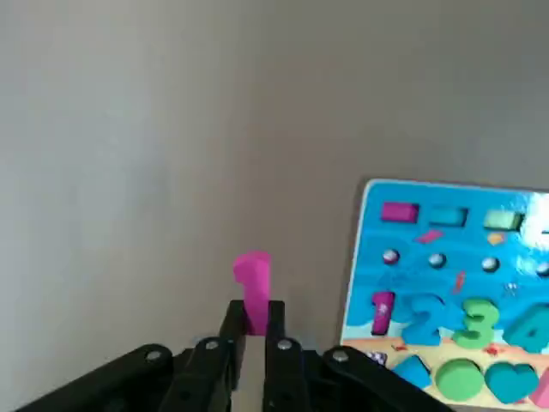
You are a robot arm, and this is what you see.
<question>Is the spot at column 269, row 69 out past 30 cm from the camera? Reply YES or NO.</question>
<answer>NO</answer>
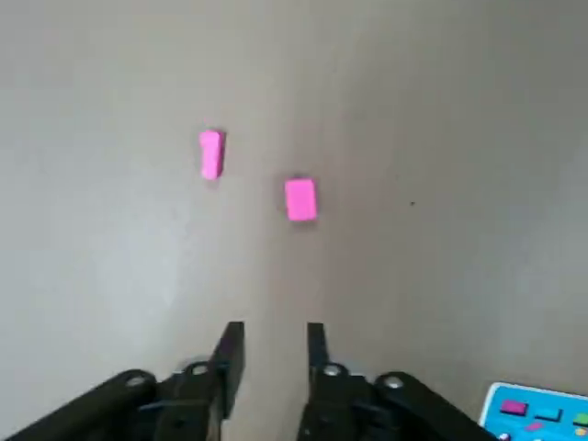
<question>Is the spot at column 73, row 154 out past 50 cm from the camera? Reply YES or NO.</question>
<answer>NO</answer>
